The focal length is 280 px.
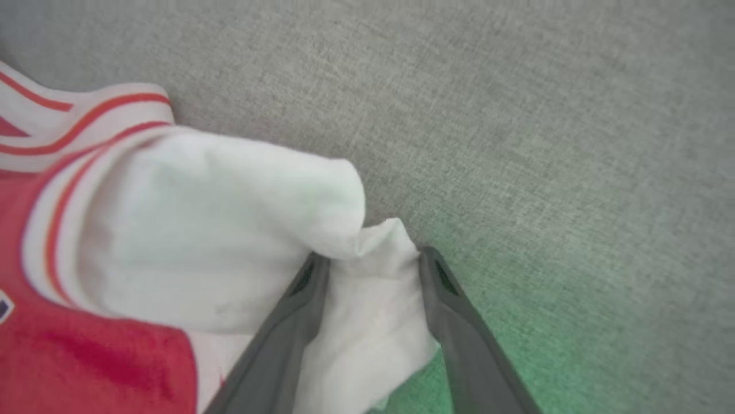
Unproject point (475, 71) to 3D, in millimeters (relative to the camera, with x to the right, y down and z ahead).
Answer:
(39, -48, 102)

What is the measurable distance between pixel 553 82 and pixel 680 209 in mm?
60

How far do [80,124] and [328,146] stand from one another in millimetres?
91

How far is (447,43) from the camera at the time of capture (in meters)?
0.104

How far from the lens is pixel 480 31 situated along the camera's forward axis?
0.104 metres

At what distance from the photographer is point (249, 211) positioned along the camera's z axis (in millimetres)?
92

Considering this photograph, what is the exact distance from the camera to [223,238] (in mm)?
95

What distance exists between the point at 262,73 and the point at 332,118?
3.3 centimetres

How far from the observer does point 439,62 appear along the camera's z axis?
103mm

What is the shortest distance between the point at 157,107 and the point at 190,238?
5.1 centimetres

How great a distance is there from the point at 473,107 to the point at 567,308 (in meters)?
0.073

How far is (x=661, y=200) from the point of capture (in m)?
0.092

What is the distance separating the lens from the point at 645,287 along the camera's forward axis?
9.0 cm

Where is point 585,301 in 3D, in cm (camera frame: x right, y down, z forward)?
(7.0, 3.0, 9.0)

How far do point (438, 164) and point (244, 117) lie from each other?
7.3cm

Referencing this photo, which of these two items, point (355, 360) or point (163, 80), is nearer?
point (355, 360)

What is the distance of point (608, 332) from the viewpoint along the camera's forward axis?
0.089 metres

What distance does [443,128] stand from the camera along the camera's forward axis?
0.100m

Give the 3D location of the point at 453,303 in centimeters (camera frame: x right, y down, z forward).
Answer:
(2.4, 2.7, 7.9)

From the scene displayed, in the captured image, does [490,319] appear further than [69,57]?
No

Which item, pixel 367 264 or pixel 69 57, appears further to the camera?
pixel 69 57
